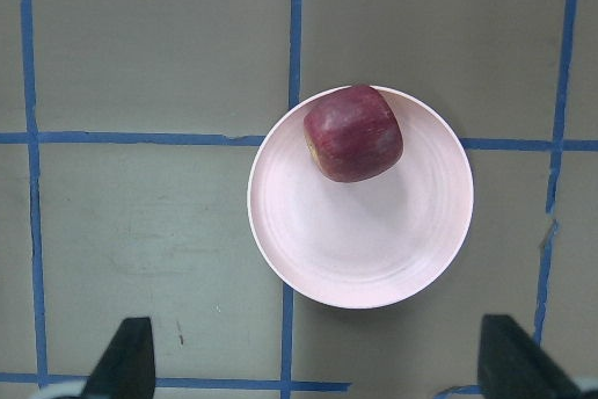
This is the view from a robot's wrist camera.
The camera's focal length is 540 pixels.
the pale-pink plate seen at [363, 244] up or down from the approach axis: down
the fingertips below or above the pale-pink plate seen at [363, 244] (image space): below
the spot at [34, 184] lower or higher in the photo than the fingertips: higher
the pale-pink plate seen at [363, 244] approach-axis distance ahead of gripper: 34 cm
